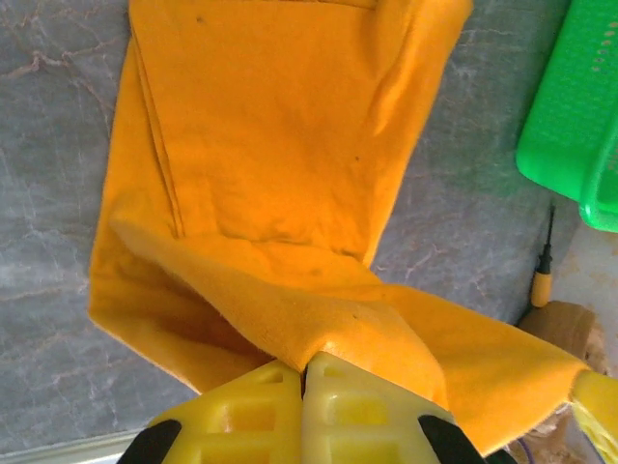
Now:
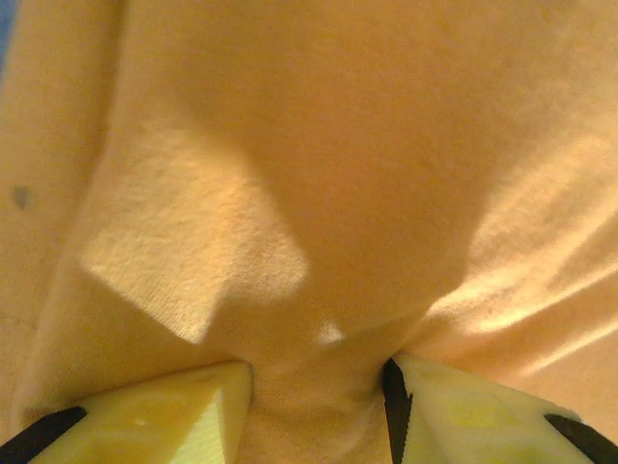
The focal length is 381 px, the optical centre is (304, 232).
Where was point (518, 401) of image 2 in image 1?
on the gripper
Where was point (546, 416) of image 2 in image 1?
on the gripper
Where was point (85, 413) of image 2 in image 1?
on the gripper
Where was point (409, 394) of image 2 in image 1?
on the gripper
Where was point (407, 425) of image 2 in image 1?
on the gripper
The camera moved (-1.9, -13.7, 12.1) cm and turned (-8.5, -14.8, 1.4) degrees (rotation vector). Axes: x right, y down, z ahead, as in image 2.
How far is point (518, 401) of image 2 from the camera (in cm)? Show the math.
Same point in image 1: it moves with the camera, so can't triangulate
Depth by eye ≈ 6.6 cm
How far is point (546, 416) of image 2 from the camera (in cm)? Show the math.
Same point in image 1: it moves with the camera, so can't triangulate
Depth by eye ≈ 6.1 cm
